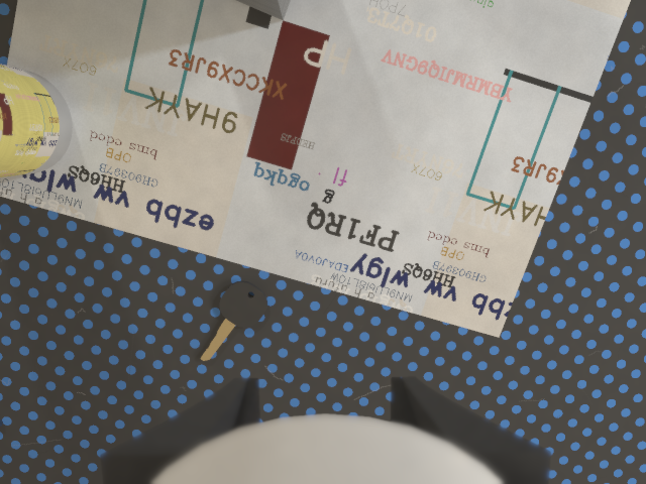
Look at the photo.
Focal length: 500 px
From the jaws, how far left or right is the key at x=237, y=312? (Unit: mm) left by 53 millimetres
From the jaws, how far left or right is pixel x=489, y=164? (Unit: mm) right by 98 millimetres
From the jaws, how far left or right is pixel x=239, y=149? (Unit: mm) left by 49 millimetres
From the jaws, how far left or right is pixel x=561, y=3? (Unit: mm) right by 133 millimetres
After going 400 millimetres forward, am I still short of the key at x=237, y=312? no
